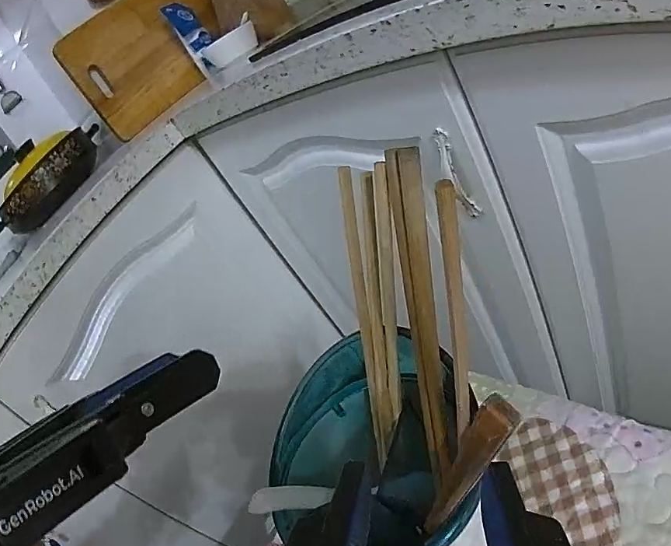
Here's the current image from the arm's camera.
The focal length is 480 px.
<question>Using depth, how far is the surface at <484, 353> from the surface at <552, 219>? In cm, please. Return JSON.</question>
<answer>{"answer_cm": 31.2}</answer>
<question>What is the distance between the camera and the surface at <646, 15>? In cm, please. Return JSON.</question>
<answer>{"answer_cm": 22.6}</answer>
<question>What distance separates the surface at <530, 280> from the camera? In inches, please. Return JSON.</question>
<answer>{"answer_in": 20.5}</answer>
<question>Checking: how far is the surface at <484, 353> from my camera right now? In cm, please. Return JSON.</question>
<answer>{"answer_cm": 69.1}</answer>
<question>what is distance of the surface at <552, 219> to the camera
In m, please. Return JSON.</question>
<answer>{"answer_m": 0.435}</answer>
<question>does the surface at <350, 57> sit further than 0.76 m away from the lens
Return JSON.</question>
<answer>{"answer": false}</answer>
